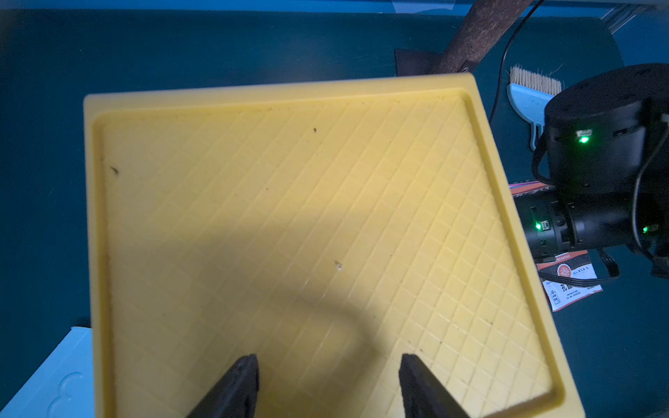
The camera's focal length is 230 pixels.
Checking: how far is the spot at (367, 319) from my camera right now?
Roughly 108 millimeters.
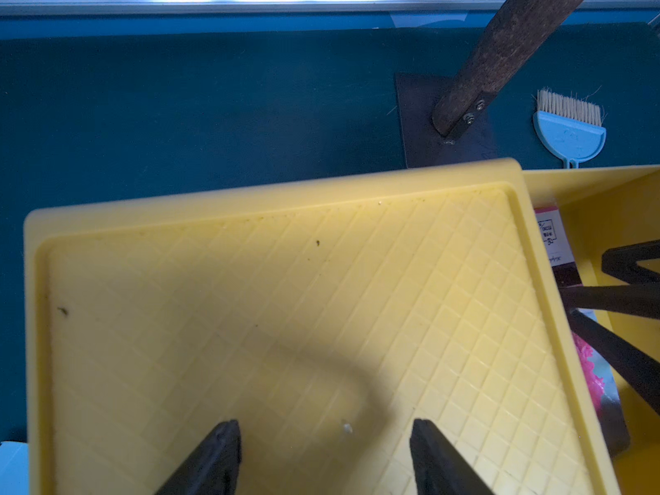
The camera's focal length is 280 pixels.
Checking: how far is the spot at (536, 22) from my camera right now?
Roughly 256 millimeters.
